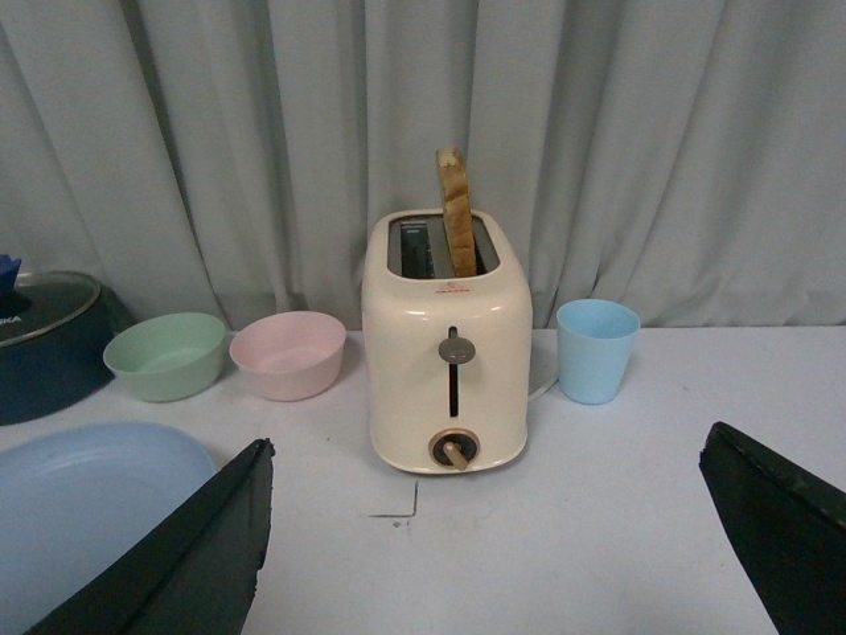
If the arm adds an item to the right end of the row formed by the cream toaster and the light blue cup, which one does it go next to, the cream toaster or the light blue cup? the light blue cup
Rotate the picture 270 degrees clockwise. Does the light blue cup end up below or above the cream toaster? above
